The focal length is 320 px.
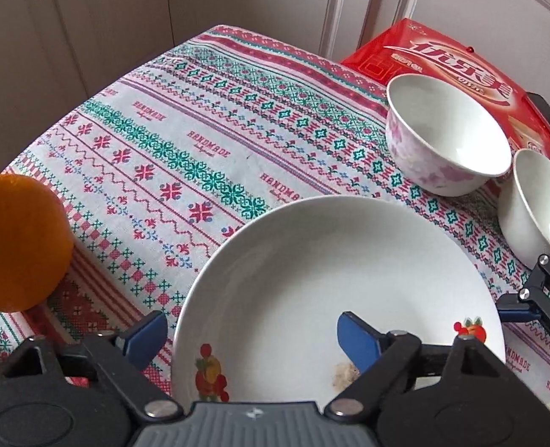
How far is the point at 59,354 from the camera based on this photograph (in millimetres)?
75

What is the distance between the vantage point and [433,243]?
172 mm

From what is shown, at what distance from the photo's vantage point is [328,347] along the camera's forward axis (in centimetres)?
16.4

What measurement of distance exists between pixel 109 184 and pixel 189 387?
0.511 ft

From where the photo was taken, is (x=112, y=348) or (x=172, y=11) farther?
(x=172, y=11)

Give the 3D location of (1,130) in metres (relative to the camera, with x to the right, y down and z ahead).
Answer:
(-0.689, -0.255, 0.550)

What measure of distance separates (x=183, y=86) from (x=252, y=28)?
67.3 cm

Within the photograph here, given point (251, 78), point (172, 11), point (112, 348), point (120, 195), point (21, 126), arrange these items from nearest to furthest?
point (112, 348) < point (120, 195) < point (251, 78) < point (21, 126) < point (172, 11)

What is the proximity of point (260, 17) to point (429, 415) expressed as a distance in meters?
0.920

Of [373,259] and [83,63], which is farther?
[83,63]

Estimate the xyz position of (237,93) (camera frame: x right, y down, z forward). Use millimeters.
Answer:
(-33, -119, 269)

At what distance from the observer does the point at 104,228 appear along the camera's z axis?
0.187 metres

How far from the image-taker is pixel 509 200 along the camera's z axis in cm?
19.5

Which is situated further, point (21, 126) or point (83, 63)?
point (83, 63)

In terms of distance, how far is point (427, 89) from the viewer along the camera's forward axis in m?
0.234

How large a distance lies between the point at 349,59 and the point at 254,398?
364 millimetres

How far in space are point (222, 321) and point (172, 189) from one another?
4.13 inches

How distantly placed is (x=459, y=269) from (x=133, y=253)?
200 millimetres

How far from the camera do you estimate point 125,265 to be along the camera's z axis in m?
0.176

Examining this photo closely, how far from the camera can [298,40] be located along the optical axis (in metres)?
0.743

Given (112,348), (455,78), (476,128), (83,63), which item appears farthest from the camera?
(83,63)

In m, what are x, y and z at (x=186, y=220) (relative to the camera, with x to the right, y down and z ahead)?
(-0.056, -0.002, 0.197)

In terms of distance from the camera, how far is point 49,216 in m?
0.139
